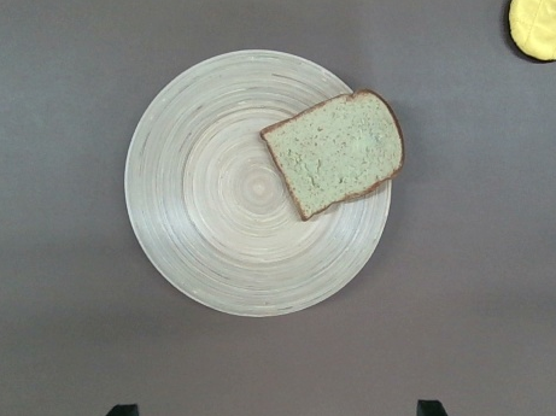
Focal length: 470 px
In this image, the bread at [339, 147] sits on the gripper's right.
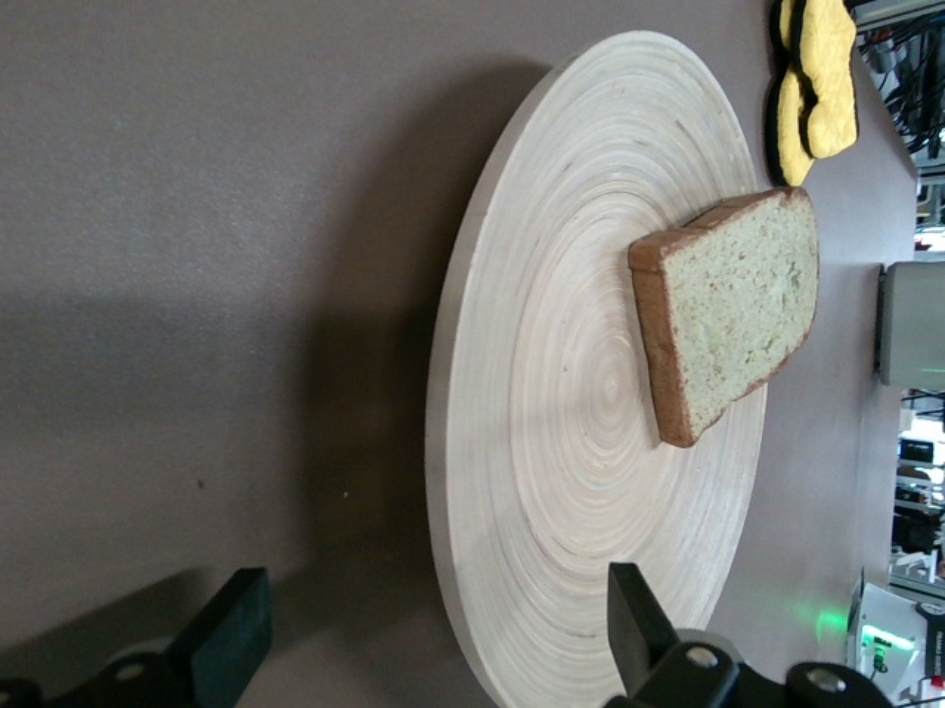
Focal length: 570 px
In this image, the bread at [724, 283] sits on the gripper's right.
